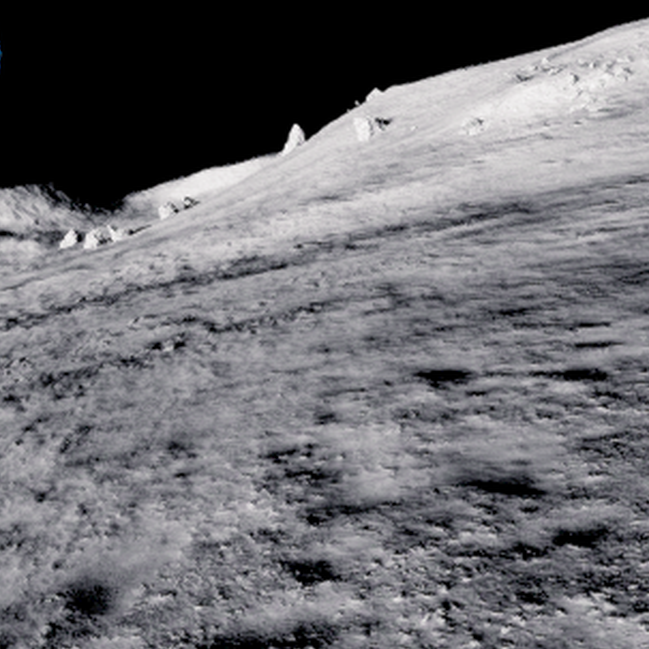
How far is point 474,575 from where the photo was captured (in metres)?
4.91

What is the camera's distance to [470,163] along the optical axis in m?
45.2

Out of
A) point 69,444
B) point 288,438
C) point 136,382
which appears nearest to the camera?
point 288,438

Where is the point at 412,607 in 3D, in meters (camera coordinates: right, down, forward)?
(0.64, 2.09, 4.76)

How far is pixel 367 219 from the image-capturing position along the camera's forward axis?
126ft

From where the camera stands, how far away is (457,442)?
7661 millimetres

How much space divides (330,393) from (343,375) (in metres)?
0.83

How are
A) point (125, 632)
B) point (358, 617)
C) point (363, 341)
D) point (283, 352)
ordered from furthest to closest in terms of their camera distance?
point (283, 352), point (363, 341), point (125, 632), point (358, 617)

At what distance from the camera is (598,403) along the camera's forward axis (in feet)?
24.7

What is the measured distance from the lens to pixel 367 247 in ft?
93.9

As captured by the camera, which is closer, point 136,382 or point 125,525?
point 125,525

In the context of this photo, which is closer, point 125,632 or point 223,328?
point 125,632

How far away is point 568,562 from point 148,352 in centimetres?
1596

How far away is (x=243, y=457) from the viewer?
930cm

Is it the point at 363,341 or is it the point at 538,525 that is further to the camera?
the point at 363,341

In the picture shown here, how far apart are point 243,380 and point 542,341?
5873 millimetres

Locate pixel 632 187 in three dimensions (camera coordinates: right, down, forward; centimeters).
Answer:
(1100, -478, 2444)

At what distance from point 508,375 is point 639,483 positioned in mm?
3904

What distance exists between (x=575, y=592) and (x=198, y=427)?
7.93 meters

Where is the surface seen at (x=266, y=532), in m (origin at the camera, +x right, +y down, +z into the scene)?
(-0.59, 2.15, 6.90)

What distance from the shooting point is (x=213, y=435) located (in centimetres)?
1061

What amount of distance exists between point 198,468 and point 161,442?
186 cm

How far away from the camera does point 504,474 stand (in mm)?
6517
